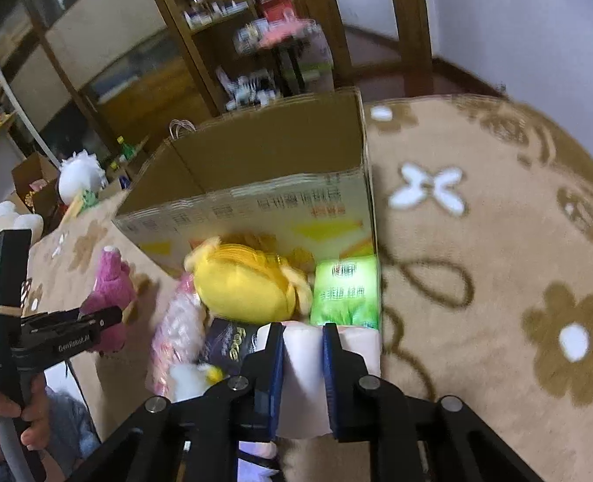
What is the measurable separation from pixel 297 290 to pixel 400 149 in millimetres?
237

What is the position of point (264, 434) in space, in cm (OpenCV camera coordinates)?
(-0.9, 5.1, 5.8)

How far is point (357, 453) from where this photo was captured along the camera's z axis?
0.486 feet

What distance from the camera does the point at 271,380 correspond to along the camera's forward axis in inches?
2.96

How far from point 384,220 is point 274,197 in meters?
0.137

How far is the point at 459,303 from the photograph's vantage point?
0.617 feet

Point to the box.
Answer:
(260, 177)

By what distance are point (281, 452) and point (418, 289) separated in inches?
6.91

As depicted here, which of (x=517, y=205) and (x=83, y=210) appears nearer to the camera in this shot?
(x=517, y=205)

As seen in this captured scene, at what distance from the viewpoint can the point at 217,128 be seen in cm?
28.8

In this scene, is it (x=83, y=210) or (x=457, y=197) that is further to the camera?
(x=83, y=210)

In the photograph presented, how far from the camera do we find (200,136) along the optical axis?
0.298 meters

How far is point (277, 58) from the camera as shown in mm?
1283

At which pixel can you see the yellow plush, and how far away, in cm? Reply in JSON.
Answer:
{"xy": [243, 283], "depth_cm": 19.9}

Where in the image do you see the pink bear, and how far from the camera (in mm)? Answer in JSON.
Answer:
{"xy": [114, 296], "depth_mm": 233}

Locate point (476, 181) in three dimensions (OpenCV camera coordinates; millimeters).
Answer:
(201, -72, 250)

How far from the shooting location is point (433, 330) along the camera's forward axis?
18.4cm

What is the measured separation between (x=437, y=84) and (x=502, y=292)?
1826 mm

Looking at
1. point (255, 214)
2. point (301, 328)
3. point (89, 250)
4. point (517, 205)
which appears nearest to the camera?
point (301, 328)

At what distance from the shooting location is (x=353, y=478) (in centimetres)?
13.6
